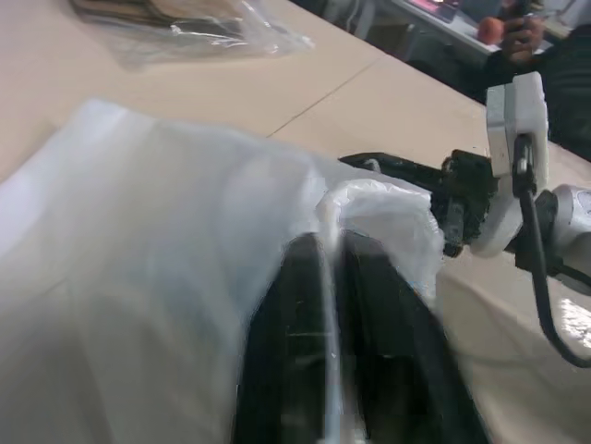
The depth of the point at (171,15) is 37.0 centimetres.
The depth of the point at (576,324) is 26.9 centimetres.
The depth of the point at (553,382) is 22.5 centimetres.
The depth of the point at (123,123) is 26.9 centimetres.
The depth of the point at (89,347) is 15.9 centimetres.
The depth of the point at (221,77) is 37.0 centimetres.
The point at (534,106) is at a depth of 16.6 centimetres.
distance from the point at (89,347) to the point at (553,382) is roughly 26.2 centimetres
